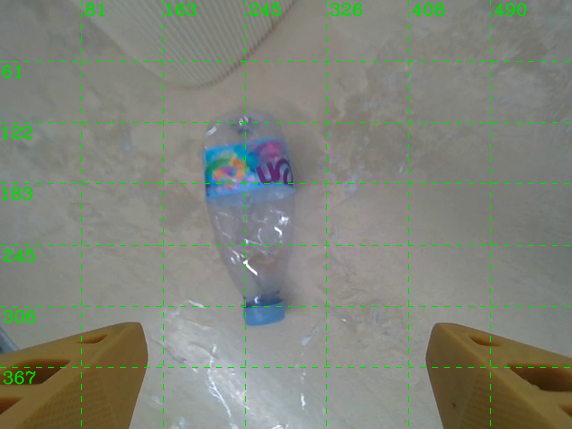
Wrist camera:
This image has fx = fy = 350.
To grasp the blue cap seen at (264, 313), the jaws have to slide left.
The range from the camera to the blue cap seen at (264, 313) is 26 cm.
